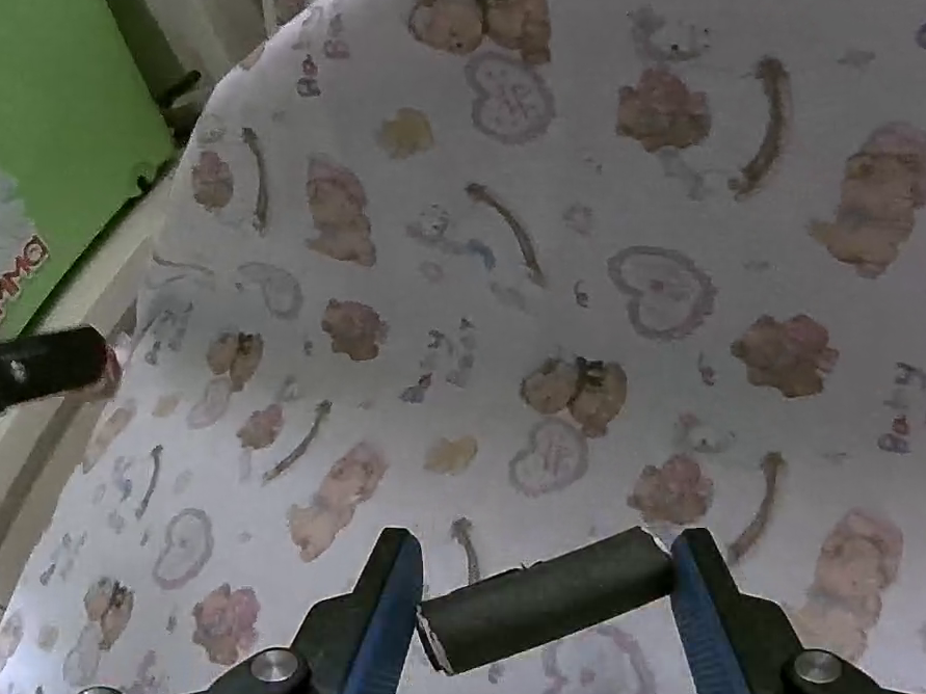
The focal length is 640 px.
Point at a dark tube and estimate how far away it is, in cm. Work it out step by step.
Position in the image: (547, 599)
Opposite edges: (435, 639), (670, 557)
Span in the image = sqrt((670 - 435)^2 + (639 - 557)^2) = 249 px
Physical span: about 4.5 cm
Distance from the camera = focal length * physical span / span in the image = 640 * 4.5 / 249 = 11.6 cm
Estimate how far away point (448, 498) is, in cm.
20.3
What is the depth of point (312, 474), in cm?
22.5
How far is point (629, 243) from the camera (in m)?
0.183
